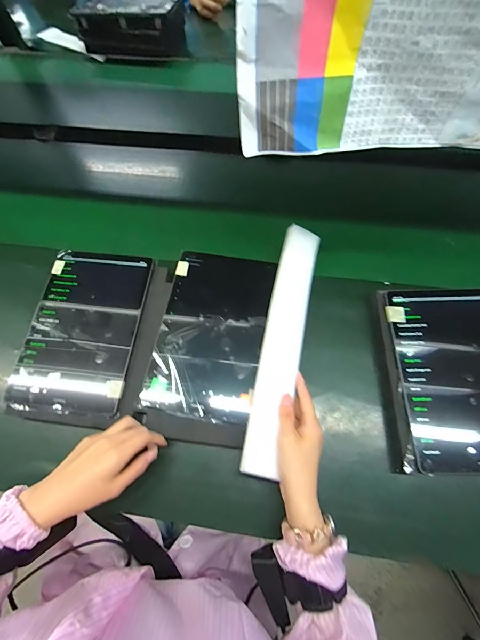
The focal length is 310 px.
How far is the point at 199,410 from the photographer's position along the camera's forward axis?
0.432 m

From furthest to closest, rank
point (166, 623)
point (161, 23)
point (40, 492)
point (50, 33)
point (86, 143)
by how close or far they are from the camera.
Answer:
point (50, 33) > point (161, 23) > point (86, 143) > point (40, 492) > point (166, 623)

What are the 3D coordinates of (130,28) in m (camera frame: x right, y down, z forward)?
(-0.289, -0.772, 0.821)

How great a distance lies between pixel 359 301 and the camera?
54.4 centimetres

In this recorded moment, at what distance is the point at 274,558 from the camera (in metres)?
0.346

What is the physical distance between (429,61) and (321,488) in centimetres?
47.3

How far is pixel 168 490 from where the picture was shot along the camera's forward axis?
0.438 meters

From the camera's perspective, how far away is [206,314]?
0.492m

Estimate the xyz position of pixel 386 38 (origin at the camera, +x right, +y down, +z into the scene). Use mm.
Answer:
(112, -215, 236)

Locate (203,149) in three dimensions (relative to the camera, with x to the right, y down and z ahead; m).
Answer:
(-0.087, -0.408, 0.741)

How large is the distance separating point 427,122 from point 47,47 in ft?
3.749

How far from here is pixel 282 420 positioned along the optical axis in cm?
39.1

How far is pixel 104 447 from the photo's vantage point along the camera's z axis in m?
0.367

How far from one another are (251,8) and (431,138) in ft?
0.653

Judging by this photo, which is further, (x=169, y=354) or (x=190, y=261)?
(x=190, y=261)

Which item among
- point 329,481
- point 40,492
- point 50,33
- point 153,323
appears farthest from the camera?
point 50,33

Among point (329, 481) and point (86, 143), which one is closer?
point (329, 481)

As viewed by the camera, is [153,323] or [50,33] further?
[50,33]

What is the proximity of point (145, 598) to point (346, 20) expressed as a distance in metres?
0.512

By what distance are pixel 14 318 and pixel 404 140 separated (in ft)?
2.196

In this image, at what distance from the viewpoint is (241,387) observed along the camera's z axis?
43.9 cm

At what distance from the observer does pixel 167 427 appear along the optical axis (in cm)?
43.4

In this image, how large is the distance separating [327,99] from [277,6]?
7.6cm
